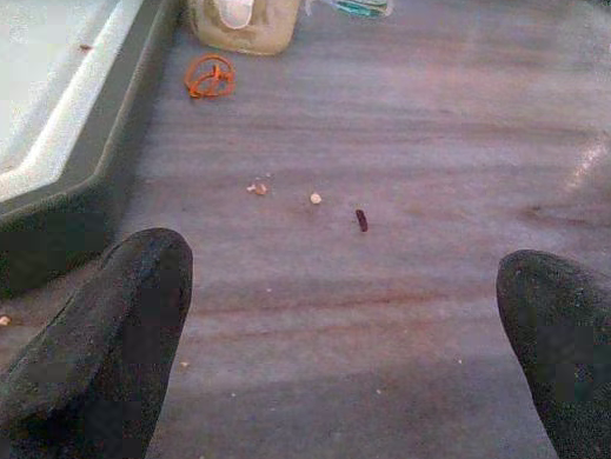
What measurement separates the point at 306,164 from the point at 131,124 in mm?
61

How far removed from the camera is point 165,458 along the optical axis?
0.089m

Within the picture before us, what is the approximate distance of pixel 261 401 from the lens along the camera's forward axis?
101mm

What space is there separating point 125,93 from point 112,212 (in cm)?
4.2

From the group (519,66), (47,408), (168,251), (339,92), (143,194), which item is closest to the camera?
(47,408)

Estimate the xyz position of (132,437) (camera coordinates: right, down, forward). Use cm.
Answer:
(-2.5, 3.1, 7.0)

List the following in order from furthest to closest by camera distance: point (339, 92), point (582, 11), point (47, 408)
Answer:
1. point (582, 11)
2. point (339, 92)
3. point (47, 408)

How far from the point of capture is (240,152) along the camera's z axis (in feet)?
0.555

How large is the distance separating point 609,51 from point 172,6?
0.349 metres

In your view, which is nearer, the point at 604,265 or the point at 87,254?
the point at 87,254

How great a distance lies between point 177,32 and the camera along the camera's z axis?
0.758ft

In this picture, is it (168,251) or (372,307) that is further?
(372,307)

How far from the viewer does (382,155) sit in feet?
0.610

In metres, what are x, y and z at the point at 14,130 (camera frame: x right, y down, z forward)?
(-0.074, -0.025, 0.122)

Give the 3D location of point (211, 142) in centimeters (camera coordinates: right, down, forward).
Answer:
(-3.3, -3.1, 17.0)

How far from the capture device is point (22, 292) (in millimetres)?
108

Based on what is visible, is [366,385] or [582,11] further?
[582,11]

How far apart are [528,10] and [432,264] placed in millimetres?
395

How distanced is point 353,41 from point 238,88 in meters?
0.105

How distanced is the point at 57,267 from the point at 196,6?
0.512 feet

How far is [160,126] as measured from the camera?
0.562 feet

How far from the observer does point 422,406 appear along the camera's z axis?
0.353ft

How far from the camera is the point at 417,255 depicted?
145mm
